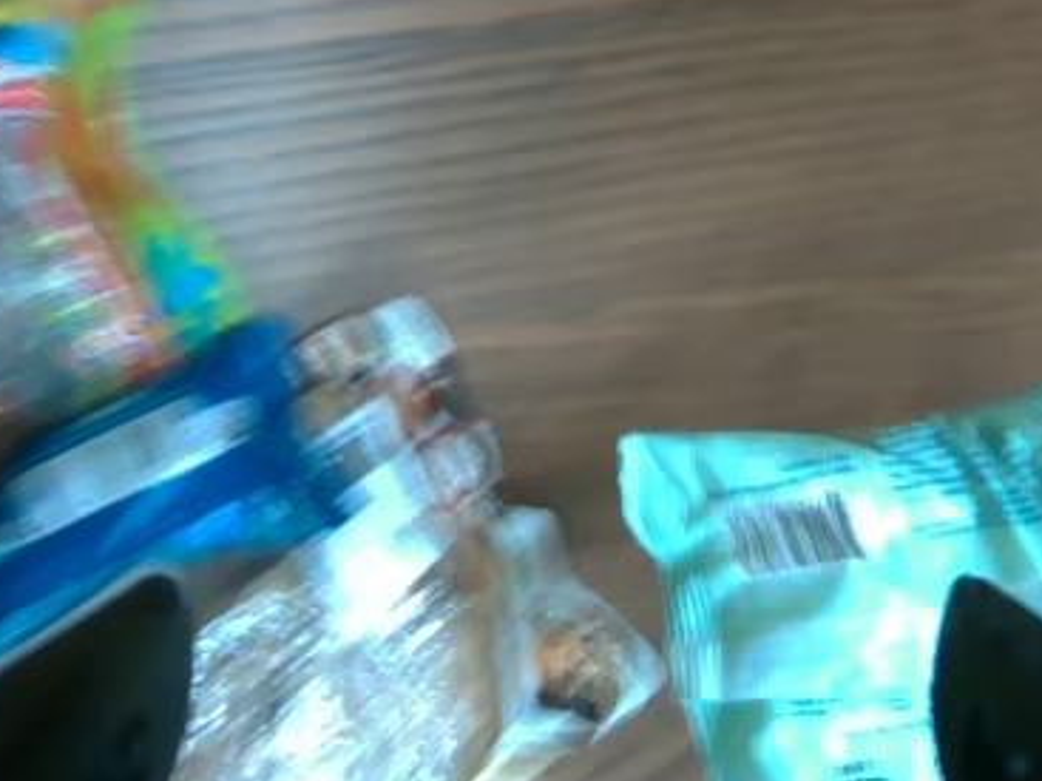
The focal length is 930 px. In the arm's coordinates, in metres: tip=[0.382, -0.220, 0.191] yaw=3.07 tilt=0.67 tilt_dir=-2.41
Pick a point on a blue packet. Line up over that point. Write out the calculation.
Blue packet: pixel (237, 501)
Spot straight below the gripper: (249, 443)
Error right in the picture ≈ -0.003 m
Error up in the picture ≈ -0.013 m
Picture right, in the arm's axes = (cos(yaw), sin(yaw)) = (cos(3.07), sin(3.07)) = (-0.997, 0.072)
Picture up, in the arm's axes = (-sin(yaw), cos(yaw)) = (-0.072, -0.997)
Move = error right × picture right + error up × picture up = -0.003 × (-0.997, 0.072) + (-0.013) × (-0.072, -0.997) = (0.004, 0.013) m
Target = tip + move = (0.382, -0.220) + (0.004, 0.013) = (0.386, -0.207) m
Length of the move = √(0.004² + 0.013²) = 0.014 m
Lined up before the move (within 0.02 m)? 0.014 < 0.02, so yes
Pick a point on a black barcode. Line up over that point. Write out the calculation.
Black barcode: pixel (790, 532)
Spot straight below the gripper: (249, 443)
Error right in the picture ≈ 0.075 m
Error up in the picture ≈ -0.007 m
Picture right, in the arm's axes = (cos(yaw), sin(yaw)) = (cos(3.07), sin(3.07)) = (-0.997, 0.072)
Picture up, in the arm's axes = (-sin(yaw), cos(yaw)) = (-0.072, -0.997)
Move = error right × picture right + error up × picture up = 0.075 × (-0.997, 0.072) + (-0.007) × (-0.072, -0.997) = (-0.074, 0.012) m
Target = tip + move = (0.382, -0.220) + (-0.074, 0.012) = (0.308, -0.208) m
Length of the move = √((-0.074)² + 0.012²) = 0.075 m
Lined up before the move (within 0.02 m)? 0.075 ≥ 0.02, so no
